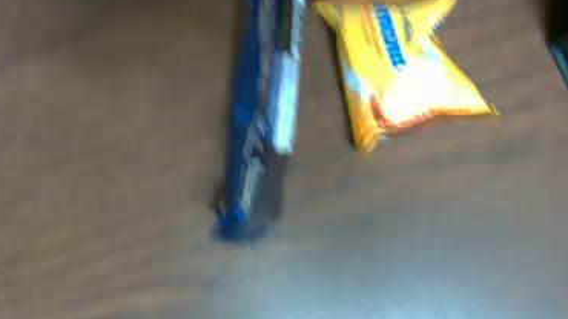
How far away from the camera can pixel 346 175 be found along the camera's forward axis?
252 millimetres

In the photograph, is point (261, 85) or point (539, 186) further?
point (539, 186)

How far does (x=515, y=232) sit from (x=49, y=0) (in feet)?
0.86

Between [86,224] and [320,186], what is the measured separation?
12.2 centimetres

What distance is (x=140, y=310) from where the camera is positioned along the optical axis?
0.25 m

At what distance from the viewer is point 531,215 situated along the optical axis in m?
0.26

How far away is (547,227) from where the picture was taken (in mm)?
255

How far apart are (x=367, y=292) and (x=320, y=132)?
85 millimetres

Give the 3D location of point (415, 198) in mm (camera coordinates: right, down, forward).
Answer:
(65, 20, 253)

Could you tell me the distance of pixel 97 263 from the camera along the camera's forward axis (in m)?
0.25

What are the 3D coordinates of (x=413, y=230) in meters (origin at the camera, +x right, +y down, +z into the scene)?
(0.065, 0.036, 0.254)

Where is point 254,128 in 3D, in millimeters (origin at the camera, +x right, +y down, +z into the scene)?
(-14, -14, 223)

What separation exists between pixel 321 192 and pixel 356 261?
40 millimetres

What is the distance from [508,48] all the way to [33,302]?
10.81 inches

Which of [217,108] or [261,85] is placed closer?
[261,85]

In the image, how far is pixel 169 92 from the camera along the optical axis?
249 mm

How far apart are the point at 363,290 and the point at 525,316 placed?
84 mm

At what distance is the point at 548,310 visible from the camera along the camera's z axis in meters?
0.26

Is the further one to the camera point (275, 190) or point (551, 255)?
point (551, 255)

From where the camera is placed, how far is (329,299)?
255mm

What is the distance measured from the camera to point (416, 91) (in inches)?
8.83
